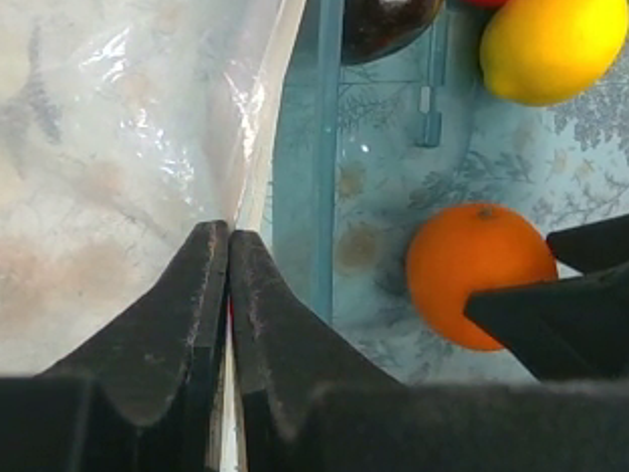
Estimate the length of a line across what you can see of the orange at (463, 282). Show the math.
Physical span: about 7.3 cm
Edge pixels: (431, 325), (518, 213)
Span in pixels = sqrt((518 - 431)^2 + (325 - 213)^2) = 142 px
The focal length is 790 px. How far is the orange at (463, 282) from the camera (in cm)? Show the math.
Depth = focal length * physical span / span in pixels = 790 * 7.3 / 142 = 40.6 cm
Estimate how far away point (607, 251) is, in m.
0.401
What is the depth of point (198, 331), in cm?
9.4
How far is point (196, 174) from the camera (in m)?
0.356
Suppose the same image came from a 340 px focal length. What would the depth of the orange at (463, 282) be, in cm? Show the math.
Depth = focal length * physical span / span in pixels = 340 * 7.3 / 142 = 17.5 cm
